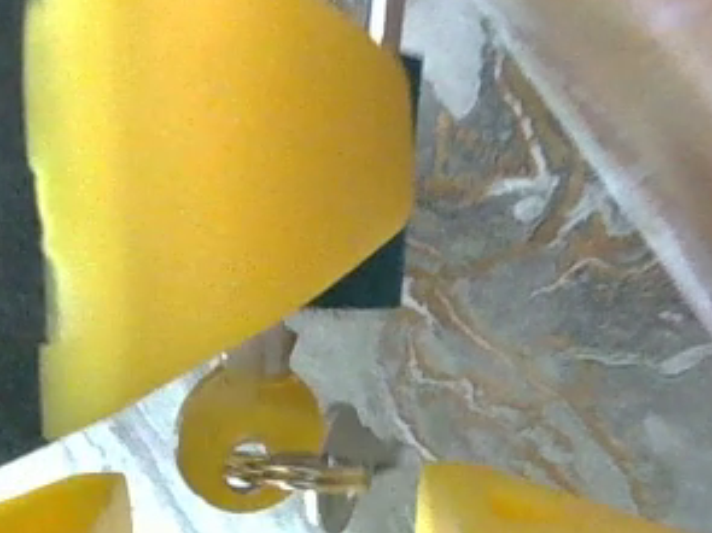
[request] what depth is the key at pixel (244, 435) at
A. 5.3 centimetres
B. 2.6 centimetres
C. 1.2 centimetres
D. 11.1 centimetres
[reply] D
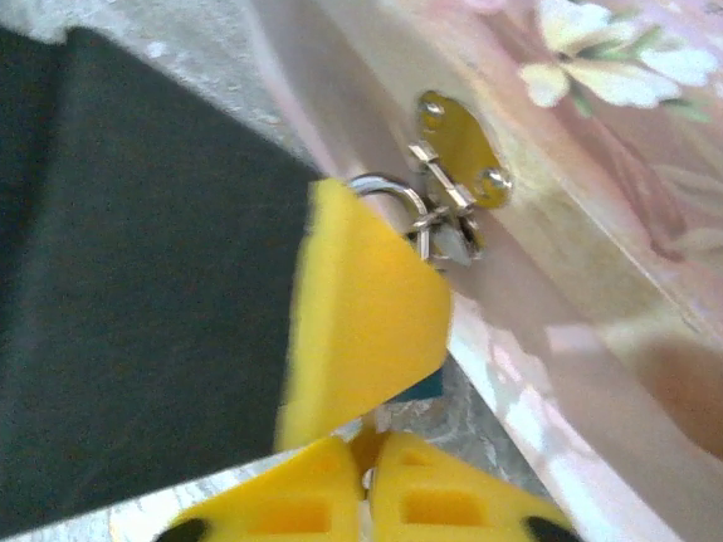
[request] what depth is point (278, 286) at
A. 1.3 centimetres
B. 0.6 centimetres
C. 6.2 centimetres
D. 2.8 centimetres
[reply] C
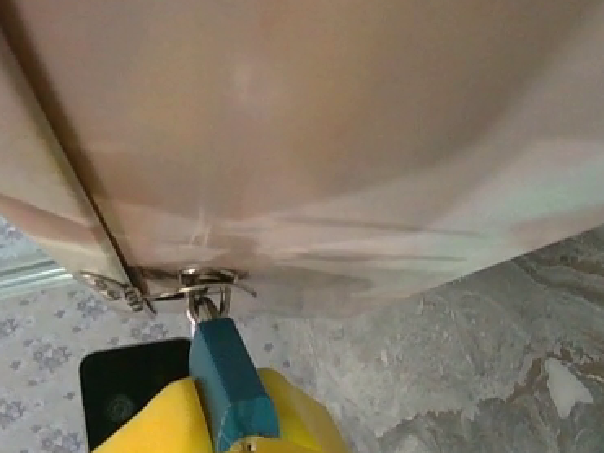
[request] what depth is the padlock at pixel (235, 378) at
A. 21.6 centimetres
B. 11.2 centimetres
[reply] B
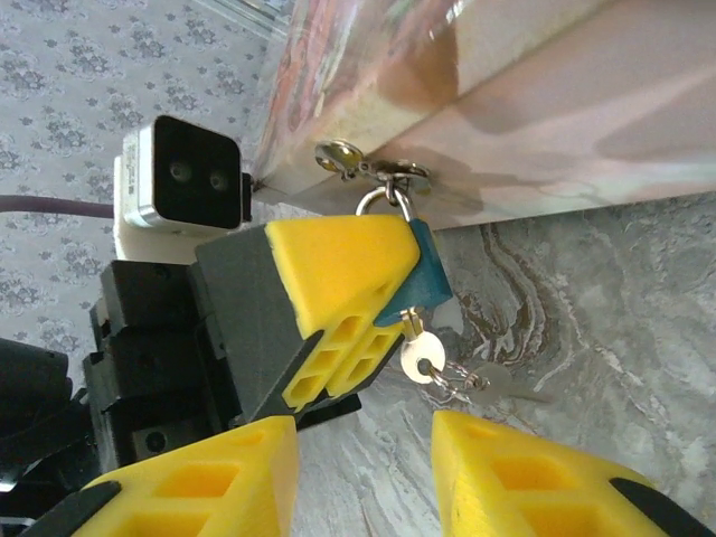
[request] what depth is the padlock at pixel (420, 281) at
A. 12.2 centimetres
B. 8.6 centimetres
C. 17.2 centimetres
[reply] A
